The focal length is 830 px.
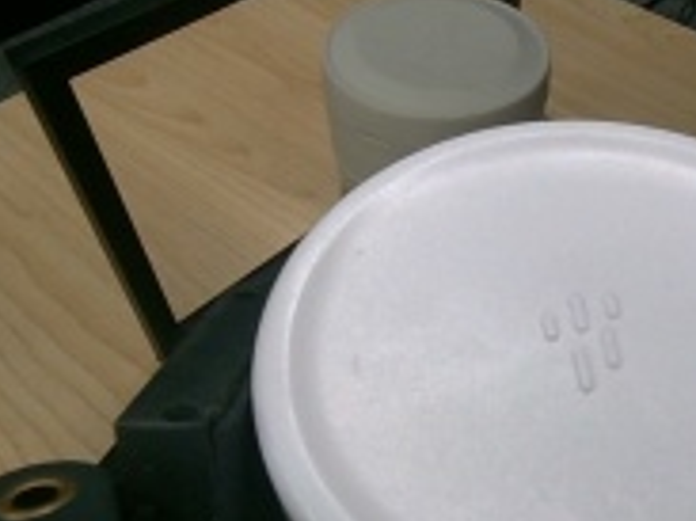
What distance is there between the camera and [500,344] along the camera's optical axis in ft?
0.208

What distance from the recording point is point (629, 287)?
64mm

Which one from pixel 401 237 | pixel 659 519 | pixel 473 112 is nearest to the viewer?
pixel 659 519

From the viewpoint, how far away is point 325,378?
0.211ft

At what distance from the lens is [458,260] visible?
7.0 cm

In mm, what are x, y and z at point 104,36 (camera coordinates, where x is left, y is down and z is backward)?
(66, -62, -243)

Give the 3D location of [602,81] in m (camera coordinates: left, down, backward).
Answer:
(-0.140, -0.098, -0.437)

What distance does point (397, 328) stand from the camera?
0.217ft

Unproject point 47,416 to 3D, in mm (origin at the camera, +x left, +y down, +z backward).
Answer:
(108, 58, -326)

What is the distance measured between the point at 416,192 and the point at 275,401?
0.077 ft

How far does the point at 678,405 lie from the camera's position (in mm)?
57

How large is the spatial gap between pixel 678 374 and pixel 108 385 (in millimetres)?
299

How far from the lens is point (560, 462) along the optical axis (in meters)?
0.056

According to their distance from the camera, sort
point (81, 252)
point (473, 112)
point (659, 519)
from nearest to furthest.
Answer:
point (659, 519)
point (473, 112)
point (81, 252)

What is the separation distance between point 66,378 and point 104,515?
0.287 meters

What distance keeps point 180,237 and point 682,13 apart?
1.496m

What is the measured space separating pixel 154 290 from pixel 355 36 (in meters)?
0.137

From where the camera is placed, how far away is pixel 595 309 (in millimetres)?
64

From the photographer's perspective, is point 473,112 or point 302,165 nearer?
point 473,112

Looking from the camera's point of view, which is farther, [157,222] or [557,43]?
[557,43]

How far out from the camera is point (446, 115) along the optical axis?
186 mm

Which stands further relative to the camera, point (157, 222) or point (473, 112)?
point (157, 222)
